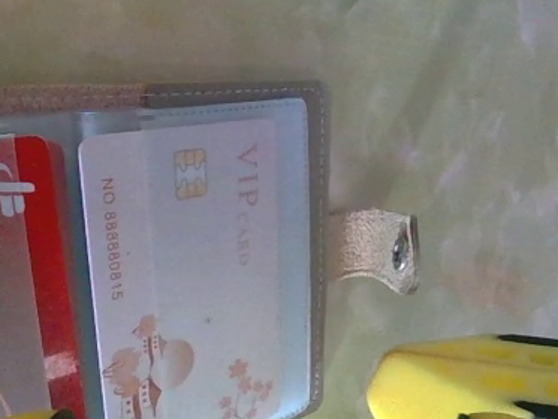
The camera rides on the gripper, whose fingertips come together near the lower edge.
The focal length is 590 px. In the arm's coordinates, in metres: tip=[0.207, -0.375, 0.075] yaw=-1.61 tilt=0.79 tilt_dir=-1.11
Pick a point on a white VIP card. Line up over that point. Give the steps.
White VIP card: pixel (180, 205)
Where the gripper would land: (119, 325)
Offset right in the picture: about 0.016 m
Offset up in the picture: about 0.026 m
Picture right, in the arm's axes = (cos(yaw), sin(yaw)) = (cos(-1.61), sin(-1.61)) = (-0.039, -0.999)
Picture up, in the arm's axes = (-sin(yaw), cos(yaw)) = (0.999, -0.039)
Move = offset right * picture right + offset up * picture up = 0.016 * (-0.039, -0.999) + 0.026 * (0.999, -0.039) = (0.025, -0.017) m
Target = tip + move = (0.207, -0.375) + (0.025, -0.017) = (0.232, -0.392) m
Distance to move = sqrt(0.025^2 + (-0.017)^2) = 0.030 m
Lined up already (within 0.02 m)? 0.030 >= 0.02, so no
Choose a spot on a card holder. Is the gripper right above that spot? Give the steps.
Card holder: pixel (184, 255)
Where the gripper would land: (119, 325)
Offset right in the picture: about 0.017 m
Offset up in the picture: about 0.014 m
Picture right, in the arm's axes = (cos(yaw), sin(yaw)) = (cos(-1.61), sin(-1.61)) = (-0.039, -0.999)
Picture up, in the arm's axes = (-sin(yaw), cos(yaw)) = (0.999, -0.039)
Move = offset right * picture right + offset up * picture up = 0.017 * (-0.039, -0.999) + 0.014 * (0.999, -0.039) = (0.013, -0.018) m
Target = tip + move = (0.207, -0.375) + (0.013, -0.018) = (0.220, -0.393) m
Distance to move = sqrt(0.013^2 + (-0.018)^2) = 0.022 m
Lined up (within 0.02 m)? 0.022 >= 0.02, so no
